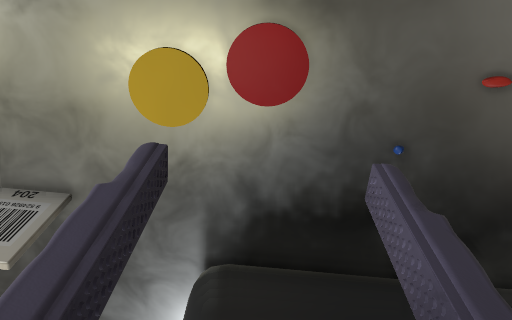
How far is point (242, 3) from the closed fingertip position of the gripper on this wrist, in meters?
0.244

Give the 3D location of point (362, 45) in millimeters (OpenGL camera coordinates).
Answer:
(97, 104, -376)

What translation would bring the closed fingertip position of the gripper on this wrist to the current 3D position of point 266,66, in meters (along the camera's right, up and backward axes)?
(0.005, 0.090, -0.211)

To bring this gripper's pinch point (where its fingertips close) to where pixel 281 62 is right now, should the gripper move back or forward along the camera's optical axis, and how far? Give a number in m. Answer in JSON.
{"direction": "forward", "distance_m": 0.209}

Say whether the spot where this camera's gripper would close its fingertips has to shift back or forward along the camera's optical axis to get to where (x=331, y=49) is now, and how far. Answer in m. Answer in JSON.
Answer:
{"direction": "forward", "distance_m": 0.211}

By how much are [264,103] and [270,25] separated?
0.071m

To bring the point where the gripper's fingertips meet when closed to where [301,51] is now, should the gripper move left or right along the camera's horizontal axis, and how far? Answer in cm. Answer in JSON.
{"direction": "right", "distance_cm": 3.6}

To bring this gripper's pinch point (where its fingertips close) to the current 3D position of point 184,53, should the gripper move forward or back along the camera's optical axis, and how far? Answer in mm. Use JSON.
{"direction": "forward", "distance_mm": 211}

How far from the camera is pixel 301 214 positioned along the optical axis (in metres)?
0.450

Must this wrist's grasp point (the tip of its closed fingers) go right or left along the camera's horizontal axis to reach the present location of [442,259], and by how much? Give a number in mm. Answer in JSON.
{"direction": "right", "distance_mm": 43}

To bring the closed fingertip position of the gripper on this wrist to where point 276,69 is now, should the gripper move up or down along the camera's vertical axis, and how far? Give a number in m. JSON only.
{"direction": "up", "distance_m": 0.088}

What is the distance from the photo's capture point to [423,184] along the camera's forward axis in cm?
43.1

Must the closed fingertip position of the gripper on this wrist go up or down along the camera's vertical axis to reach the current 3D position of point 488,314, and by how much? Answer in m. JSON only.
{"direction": "down", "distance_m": 0.029}

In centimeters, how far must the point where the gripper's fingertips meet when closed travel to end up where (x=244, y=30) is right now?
23.4

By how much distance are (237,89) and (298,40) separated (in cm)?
7.1

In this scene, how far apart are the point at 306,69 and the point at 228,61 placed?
0.072 metres

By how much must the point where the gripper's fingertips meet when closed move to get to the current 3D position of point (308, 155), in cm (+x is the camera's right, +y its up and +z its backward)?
(4.8, 1.0, -25.3)

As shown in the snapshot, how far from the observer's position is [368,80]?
1.276 ft

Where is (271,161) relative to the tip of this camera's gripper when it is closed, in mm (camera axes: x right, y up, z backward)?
(11, 3, -257)

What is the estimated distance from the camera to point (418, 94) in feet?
1.289
